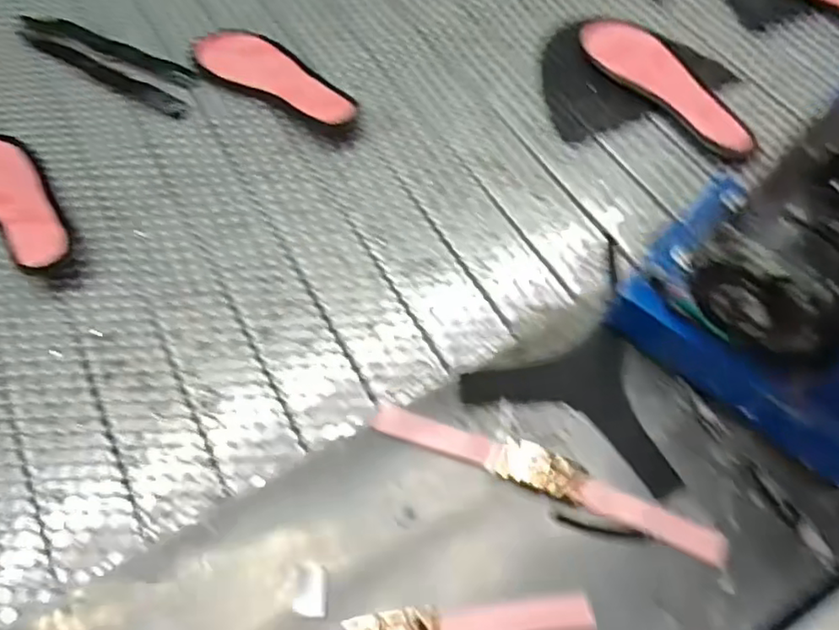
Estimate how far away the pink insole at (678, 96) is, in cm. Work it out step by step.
Edges: (584, 22), (757, 148)
True span ≈ 22.4 cm
Apparent span = √((757 − 584)² + (148 − 22)²) = 214 px
Focal length ≈ 620 px
Distance from the camera = focal length × true span / apparent span = 620 × 22.4 / 214 = 64.9 cm
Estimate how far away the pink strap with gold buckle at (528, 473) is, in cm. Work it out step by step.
Edges: (379, 406), (728, 547)
True span ≈ 26.9 cm
Apparent span = √((728 − 379)² + (547 − 406)²) = 376 px
Distance from the camera = focal length × true span / apparent span = 620 × 26.9 / 376 = 44.4 cm
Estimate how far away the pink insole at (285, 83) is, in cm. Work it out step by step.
Edges: (193, 43), (358, 113)
True span ≈ 19.2 cm
Apparent span = √((358 − 193)² + (113 − 43)²) = 179 px
Distance from the camera = focal length × true span / apparent span = 620 × 19.2 / 179 = 66.5 cm
